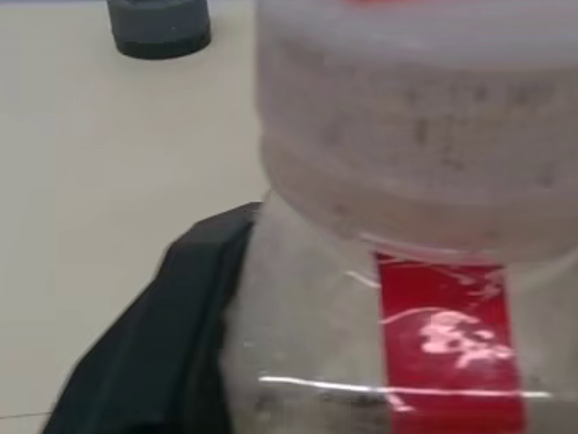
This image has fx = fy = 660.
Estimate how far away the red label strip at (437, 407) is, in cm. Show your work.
Physical span ≈ 1.2 cm
Endpoints: (391, 411), (521, 400)
Span in pixels = √((521 − 391)² + (411 − 400)²) = 130 px
Depth = focal length × physical span ÷ span in pixels = 660 × 1.2 ÷ 130 = 6.1 cm
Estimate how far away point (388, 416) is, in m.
0.061
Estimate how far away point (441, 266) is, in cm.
6.7
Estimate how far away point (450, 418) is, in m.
0.061
